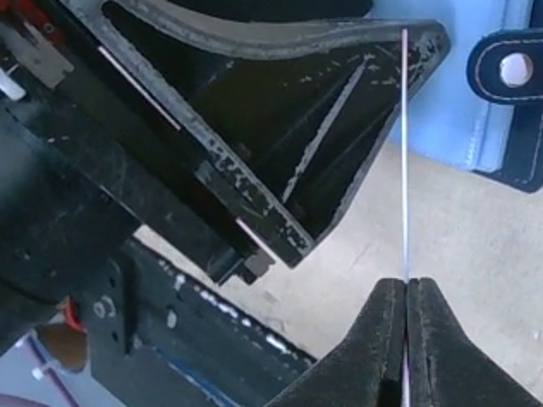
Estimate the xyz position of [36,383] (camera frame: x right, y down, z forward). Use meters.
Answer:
(-0.172, 0.136, 0.599)

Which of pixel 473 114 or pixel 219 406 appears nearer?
pixel 473 114

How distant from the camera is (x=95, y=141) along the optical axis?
175 millimetres

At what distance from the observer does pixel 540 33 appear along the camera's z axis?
0.19 metres

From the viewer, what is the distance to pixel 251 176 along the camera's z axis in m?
0.19

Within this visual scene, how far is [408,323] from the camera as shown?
11.3 cm

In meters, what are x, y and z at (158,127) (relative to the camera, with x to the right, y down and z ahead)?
(-0.026, -0.018, 0.189)

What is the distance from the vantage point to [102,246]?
0.20 metres

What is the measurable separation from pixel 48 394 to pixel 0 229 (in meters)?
0.43

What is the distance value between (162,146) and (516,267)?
13.9cm

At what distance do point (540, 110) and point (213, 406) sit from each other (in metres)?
0.27

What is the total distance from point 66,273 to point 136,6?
0.254ft

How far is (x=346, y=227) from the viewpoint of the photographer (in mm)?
317

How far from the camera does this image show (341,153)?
0.22 meters

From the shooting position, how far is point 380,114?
0.22 meters

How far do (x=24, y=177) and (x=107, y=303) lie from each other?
29.0 centimetres

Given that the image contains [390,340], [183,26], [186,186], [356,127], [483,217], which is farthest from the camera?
[483,217]

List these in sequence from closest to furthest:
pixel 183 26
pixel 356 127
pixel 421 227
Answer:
pixel 183 26, pixel 356 127, pixel 421 227

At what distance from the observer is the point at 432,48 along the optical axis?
0.22 metres

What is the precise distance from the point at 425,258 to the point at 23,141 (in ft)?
0.52

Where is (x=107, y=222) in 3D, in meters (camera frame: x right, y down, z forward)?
(-0.040, 0.005, 0.200)

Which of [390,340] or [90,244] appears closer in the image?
[390,340]

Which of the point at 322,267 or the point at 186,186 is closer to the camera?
the point at 186,186
